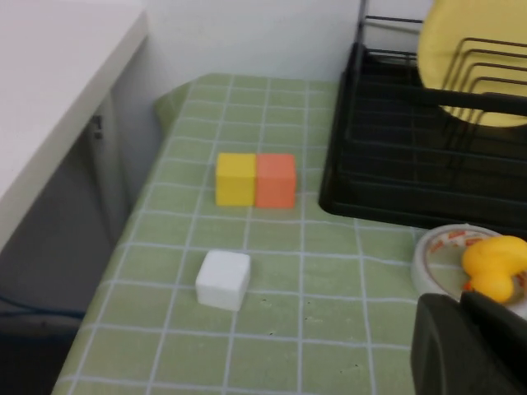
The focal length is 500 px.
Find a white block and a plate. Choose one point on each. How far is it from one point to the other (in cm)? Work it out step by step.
White block: at (222, 281), depth: about 37.3 cm
Plate: at (453, 20), depth: about 55.1 cm
Gap in the image plane: about 35.4 cm
Depth gap = 55.1 - 37.3 = 17.8 cm
Straight-line distance = sqrt(gap in the image plane^2 + depth gap^2) = sqrt(35.4^2 + 17.8^2) = 39.6 cm
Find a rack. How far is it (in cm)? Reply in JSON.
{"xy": [407, 164], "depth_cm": 50.8}
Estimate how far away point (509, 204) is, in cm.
43.7
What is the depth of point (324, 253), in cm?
43.4
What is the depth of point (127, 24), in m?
0.64
